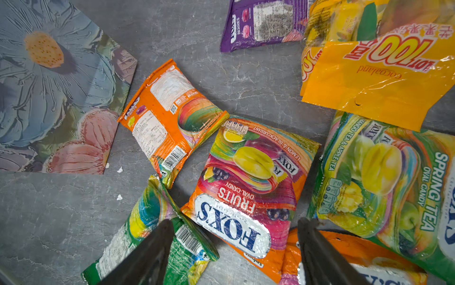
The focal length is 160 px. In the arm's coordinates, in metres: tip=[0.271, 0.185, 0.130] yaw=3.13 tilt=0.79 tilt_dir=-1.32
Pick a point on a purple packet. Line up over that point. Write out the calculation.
Purple packet: pixel (261, 22)
Spot straight below the gripper: (252, 210)
Offset right in the image: about 0.023 m
Offset up in the image: about 0.252 m
Image right, in the arm's axes = (cos(yaw), sin(yaw)) = (cos(3.13), sin(3.13)) = (-1.000, 0.012)
Image up, in the arm's axes = (-sin(yaw), cos(yaw)) = (-0.012, -1.000)
Move = offset right * image right + offset up * image up = 0.023 * (-1.000, 0.012) + 0.252 * (-0.012, -1.000) = (-0.026, -0.252) m
Target = tip + move = (0.271, 0.185) + (-0.026, -0.252) = (0.245, -0.067) m
Distance to move = sqrt((-0.026)^2 + (-0.252)^2) = 0.253 m
Lined up already (within 0.02 m)? 0.253 >= 0.02, so no
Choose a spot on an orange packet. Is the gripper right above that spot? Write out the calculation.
Orange packet: pixel (171, 118)
Spot straight below the gripper: (252, 210)
Offset right in the image: about -0.114 m
Offset up in the image: about 0.115 m
Image right, in the arm's axes = (cos(yaw), sin(yaw)) = (cos(3.13), sin(3.13)) = (-1.000, 0.012)
Image up, in the arm's axes = (-sin(yaw), cos(yaw)) = (-0.012, -1.000)
Move = offset right * image right + offset up * image up = -0.114 * (-1.000, 0.012) + 0.115 * (-0.012, -1.000) = (0.113, -0.116) m
Target = tip + move = (0.271, 0.185) + (0.113, -0.116) = (0.384, 0.069) m
Distance to move = sqrt(0.113^2 + (-0.116)^2) = 0.162 m
Lined up (within 0.02 m)? 0.162 >= 0.02, so no
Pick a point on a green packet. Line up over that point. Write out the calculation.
Green packet: pixel (384, 192)
Spot straight below the gripper: (252, 210)
Offset right in the image: about 0.128 m
Offset up in the image: about 0.017 m
Image right, in the arm's axes = (cos(yaw), sin(yaw)) = (cos(3.13), sin(3.13)) = (-1.000, 0.012)
Image up, in the arm's axes = (-sin(yaw), cos(yaw)) = (-0.012, -1.000)
Move = offset right * image right + offset up * image up = 0.128 * (-1.000, 0.012) + 0.017 * (-0.012, -1.000) = (-0.128, -0.015) m
Target = tip + move = (0.271, 0.185) + (-0.128, -0.015) = (0.143, 0.170) m
Distance to move = sqrt((-0.128)^2 + (-0.015)^2) = 0.129 m
Lined up already (within 0.02 m)? 0.129 >= 0.02, so no
